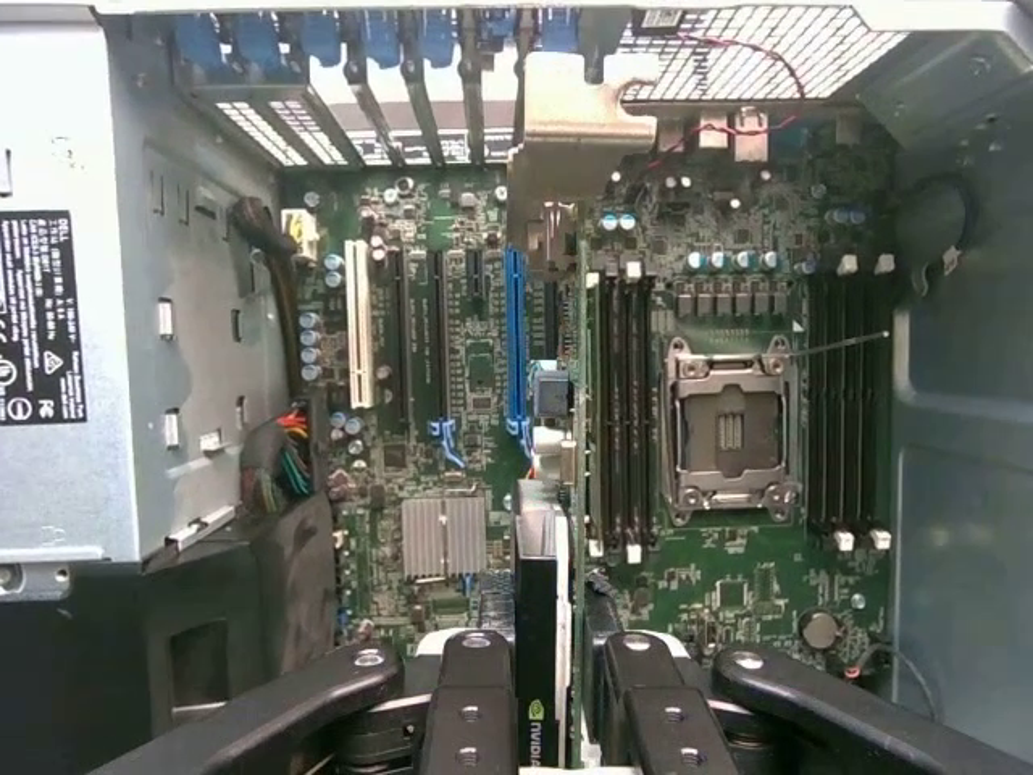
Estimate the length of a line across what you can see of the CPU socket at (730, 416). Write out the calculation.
True span ≈ 8.4 cm
Endpoints: (729, 356), (734, 509)
Span in the image = √((734 − 729)² + (509 − 356)²) = 153 px
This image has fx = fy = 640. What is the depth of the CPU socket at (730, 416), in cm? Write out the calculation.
Depth = focal length × true span ÷ span in the image = 640 × 8.4 ÷ 153 = 35.1 cm
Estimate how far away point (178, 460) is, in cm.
22.4
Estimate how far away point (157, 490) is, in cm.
21.0
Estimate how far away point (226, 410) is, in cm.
26.8
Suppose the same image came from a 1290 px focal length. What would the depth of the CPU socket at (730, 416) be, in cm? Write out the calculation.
Depth = focal length × true span ÷ span in the image = 1290 × 8.4 ÷ 153 = 70.8 cm
